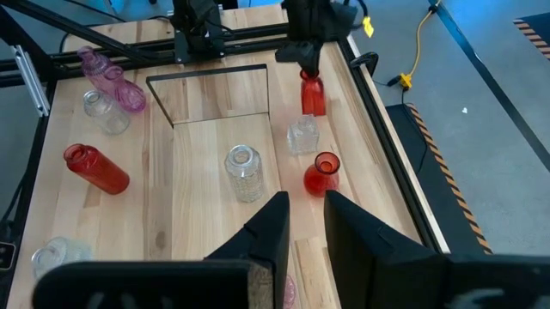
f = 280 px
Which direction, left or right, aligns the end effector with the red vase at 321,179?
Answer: Right.
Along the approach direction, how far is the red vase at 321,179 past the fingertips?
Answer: 13.7 in.
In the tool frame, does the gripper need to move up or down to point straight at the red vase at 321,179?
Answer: Down.
